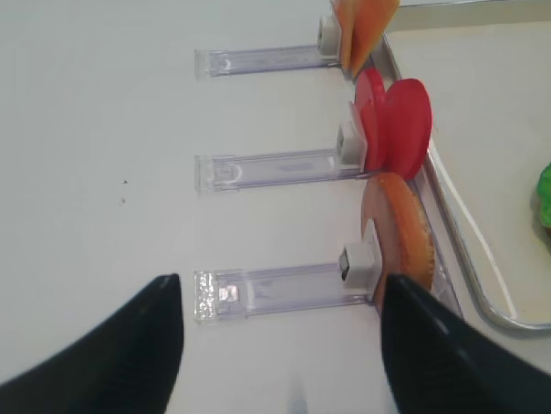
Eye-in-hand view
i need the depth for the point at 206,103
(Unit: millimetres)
about 450 mm
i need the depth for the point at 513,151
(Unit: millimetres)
about 401 mm
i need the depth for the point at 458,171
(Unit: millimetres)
about 392 mm
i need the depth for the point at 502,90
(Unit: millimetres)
about 441 mm
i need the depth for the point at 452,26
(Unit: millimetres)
about 501 mm
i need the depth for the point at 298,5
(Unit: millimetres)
about 537 mm
